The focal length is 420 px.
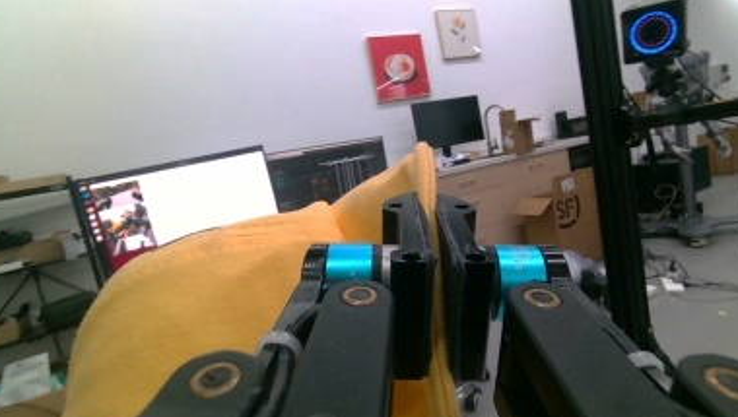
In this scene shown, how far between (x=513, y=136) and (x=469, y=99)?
526 mm

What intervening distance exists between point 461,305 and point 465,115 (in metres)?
3.457

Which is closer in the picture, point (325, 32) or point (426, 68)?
point (325, 32)

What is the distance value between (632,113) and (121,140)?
8.728ft

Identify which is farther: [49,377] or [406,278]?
[49,377]

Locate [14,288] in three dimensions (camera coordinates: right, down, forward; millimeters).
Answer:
(-1992, 449, 2416)

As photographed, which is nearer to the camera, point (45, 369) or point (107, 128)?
point (45, 369)

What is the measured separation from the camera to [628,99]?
3.870 feet

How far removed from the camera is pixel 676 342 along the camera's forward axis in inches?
69.65

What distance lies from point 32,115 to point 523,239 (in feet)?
10.463

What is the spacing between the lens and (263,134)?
9.567ft

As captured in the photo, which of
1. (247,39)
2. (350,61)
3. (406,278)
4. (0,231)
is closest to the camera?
(406,278)

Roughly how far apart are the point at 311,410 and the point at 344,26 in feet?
11.182

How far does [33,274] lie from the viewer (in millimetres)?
2451

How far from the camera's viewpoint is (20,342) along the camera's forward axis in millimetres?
2190

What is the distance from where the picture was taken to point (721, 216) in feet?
9.977

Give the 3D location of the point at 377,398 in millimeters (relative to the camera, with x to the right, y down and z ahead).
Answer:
(1, 23, 51)

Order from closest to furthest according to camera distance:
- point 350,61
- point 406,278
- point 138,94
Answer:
point 406,278 → point 138,94 → point 350,61

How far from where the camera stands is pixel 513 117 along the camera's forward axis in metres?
3.055

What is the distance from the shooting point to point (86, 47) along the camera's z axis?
8.277ft

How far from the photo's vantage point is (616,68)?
1159 millimetres

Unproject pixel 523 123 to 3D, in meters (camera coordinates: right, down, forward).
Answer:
(1.131, -0.626, 3.040)

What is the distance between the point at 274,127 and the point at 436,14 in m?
1.686
